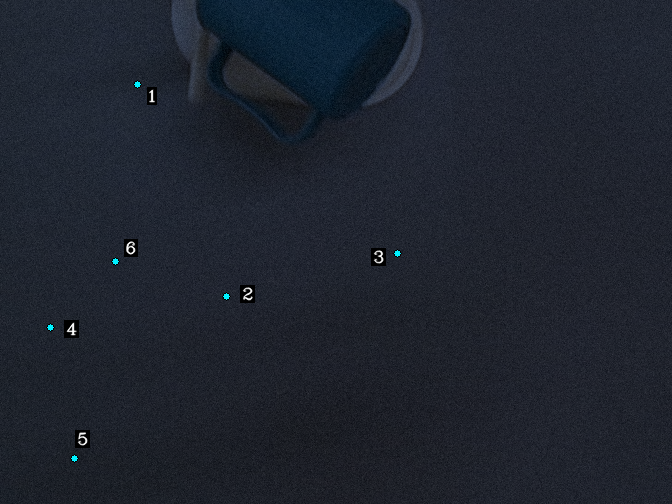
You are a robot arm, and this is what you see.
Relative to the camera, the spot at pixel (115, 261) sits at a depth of 652 millimeters.
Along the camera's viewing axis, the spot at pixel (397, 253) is 689 millimeters out.
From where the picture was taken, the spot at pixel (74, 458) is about 668 millimeters away.
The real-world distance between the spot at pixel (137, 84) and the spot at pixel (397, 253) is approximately 275 millimeters.
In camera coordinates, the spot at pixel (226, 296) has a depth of 670 millimeters.
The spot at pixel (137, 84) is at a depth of 637 millimeters.
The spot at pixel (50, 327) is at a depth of 651 millimeters.
